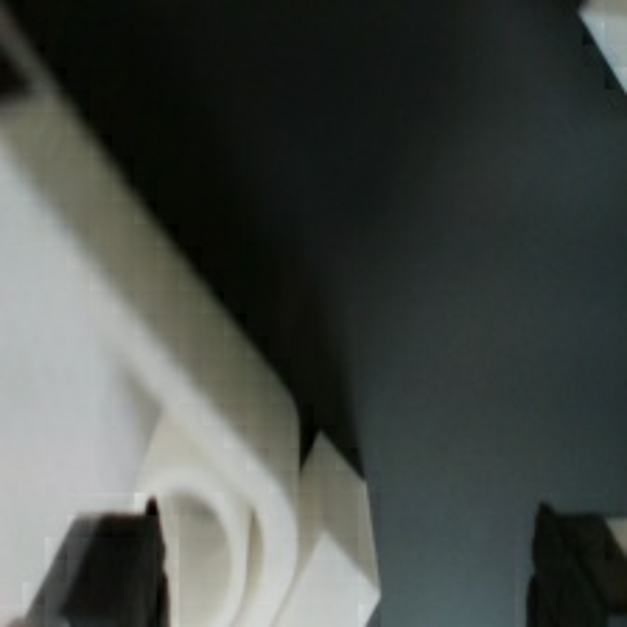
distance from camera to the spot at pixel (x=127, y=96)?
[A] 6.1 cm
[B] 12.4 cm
B
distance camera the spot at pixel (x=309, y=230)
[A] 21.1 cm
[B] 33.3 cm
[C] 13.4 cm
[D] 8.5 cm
C
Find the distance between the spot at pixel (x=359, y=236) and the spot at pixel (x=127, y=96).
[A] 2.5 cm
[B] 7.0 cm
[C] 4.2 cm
B
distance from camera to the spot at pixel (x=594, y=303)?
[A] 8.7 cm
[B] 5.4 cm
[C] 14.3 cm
C
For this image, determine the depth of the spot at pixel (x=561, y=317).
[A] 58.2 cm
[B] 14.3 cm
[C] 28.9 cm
B
